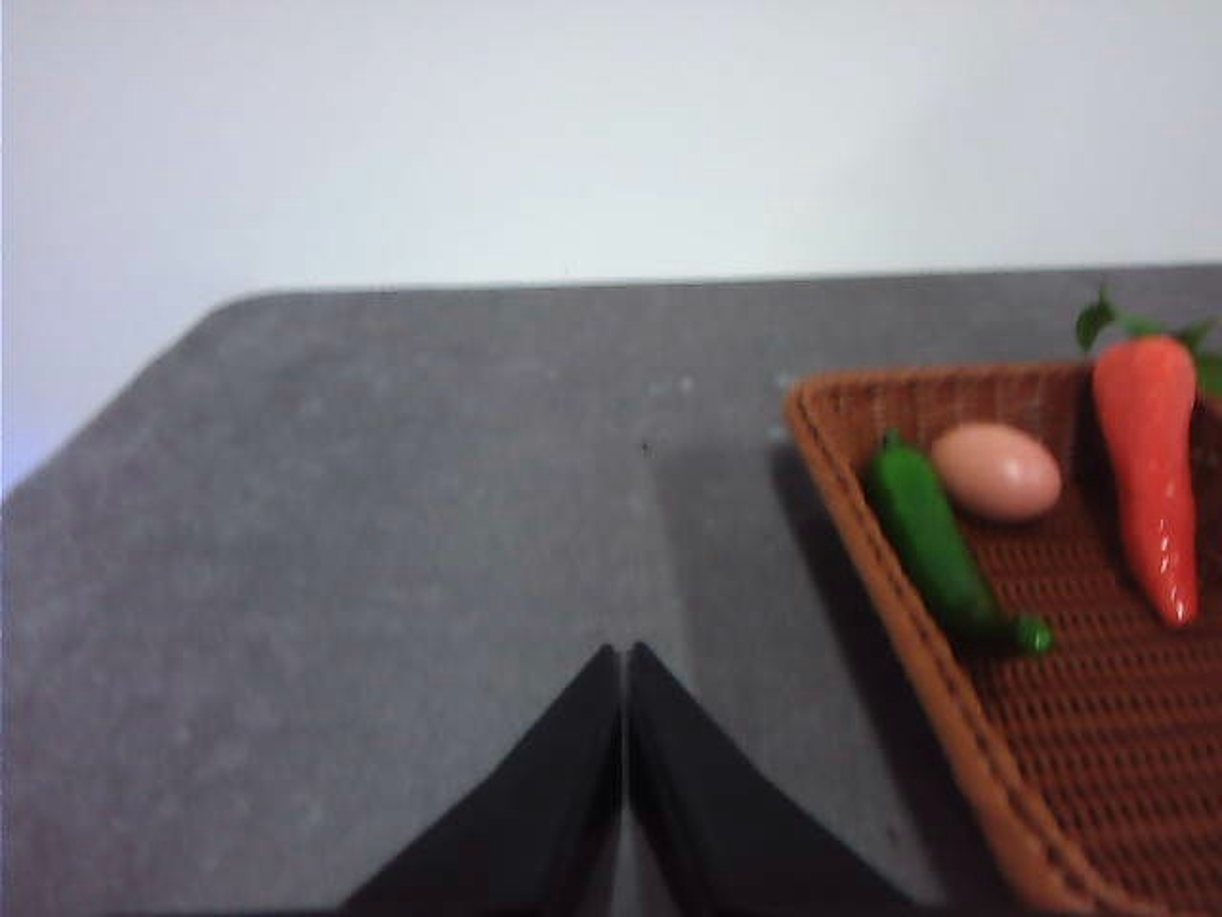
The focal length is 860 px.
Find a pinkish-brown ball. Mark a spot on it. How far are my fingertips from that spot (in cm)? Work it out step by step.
Where the fingertips would meet: at (632, 668), depth ≈ 12.3 cm
Pinkish-brown ball: at (999, 472), depth ≈ 38.6 cm
Ahead = object depth - fingertip depth = 38.6 - 12.3 = 26.3 cm
Right of the fingertips ≈ 16.5 cm
Down from the fingertips ≈ -2.4 cm
Total distance = √(ahead² + right² + down²) = √(26.3² + 16.5² + (-2.4)²) = 31.1 cm
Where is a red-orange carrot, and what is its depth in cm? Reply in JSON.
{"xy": [1148, 469], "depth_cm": 36.8}
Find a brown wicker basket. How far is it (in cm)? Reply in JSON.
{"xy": [898, 629], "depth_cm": 27.6}
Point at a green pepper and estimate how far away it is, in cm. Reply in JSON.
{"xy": [934, 537], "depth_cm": 35.7}
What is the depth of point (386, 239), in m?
0.725
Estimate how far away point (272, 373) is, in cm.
60.9
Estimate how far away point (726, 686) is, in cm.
34.1
